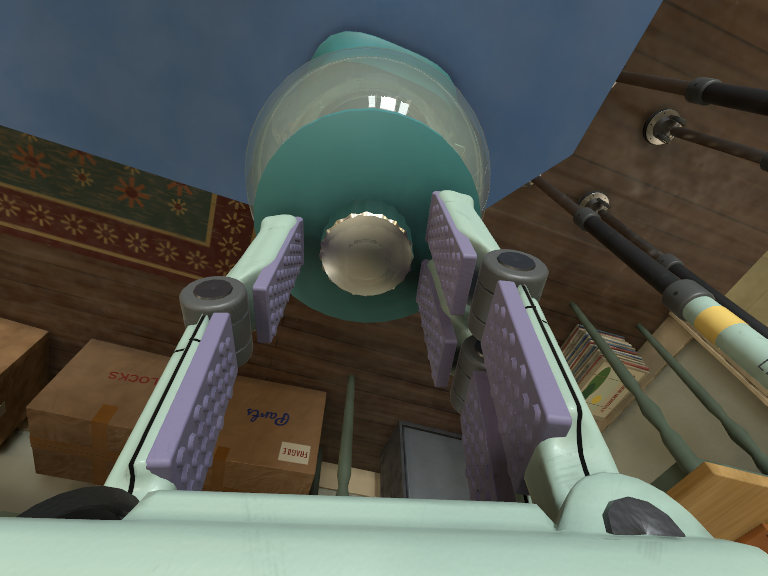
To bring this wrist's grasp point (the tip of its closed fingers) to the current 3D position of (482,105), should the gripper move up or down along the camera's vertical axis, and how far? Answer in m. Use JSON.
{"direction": "up", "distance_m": 0.149}

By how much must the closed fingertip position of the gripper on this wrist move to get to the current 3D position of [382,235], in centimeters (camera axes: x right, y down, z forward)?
(0.6, -1.1, 0.1)

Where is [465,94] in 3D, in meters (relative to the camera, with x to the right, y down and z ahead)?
(0.068, -0.162, 0.336)

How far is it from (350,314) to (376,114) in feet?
0.267

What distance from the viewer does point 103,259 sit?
53.39 inches

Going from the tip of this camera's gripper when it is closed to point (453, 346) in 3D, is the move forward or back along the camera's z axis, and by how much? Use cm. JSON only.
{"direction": "back", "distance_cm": 2.1}

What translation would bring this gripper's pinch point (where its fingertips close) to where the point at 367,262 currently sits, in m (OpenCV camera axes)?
(0.001, -0.002, 0.004)

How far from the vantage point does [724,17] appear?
102.2 centimetres

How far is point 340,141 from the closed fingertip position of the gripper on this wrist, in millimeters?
44

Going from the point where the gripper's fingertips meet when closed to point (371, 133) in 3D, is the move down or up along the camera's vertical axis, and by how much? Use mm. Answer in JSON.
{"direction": "up", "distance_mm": 46}

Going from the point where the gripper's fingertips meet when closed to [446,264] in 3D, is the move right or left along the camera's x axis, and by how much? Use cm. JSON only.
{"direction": "right", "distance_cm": 2.4}

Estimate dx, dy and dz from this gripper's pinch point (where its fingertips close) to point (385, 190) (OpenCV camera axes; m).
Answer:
(0.007, -0.028, 0.011)

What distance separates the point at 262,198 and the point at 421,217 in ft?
0.194

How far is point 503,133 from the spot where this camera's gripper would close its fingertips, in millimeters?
281

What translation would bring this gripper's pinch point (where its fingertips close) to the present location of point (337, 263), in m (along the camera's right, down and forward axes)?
(-0.009, -0.002, 0.005)

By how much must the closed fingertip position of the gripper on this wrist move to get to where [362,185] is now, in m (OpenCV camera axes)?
(-0.001, -0.030, 0.010)

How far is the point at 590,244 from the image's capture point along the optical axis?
4.441ft

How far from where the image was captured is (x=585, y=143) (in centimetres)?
118.0

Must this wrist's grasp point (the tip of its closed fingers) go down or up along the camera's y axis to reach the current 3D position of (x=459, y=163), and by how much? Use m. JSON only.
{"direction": "up", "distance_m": 0.038}

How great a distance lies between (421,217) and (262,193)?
2.32 inches
